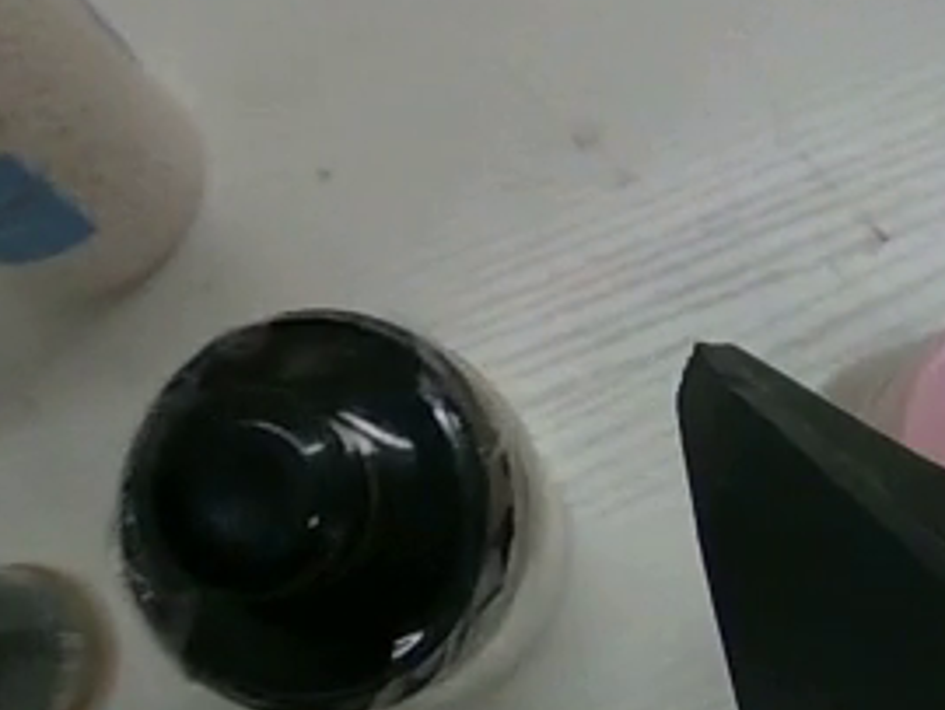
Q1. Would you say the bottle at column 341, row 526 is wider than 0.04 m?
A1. yes

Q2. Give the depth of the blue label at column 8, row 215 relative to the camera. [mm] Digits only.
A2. 263

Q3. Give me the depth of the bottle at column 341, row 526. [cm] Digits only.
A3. 17.0

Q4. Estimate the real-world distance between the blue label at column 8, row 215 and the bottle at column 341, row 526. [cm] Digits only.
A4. 11.9

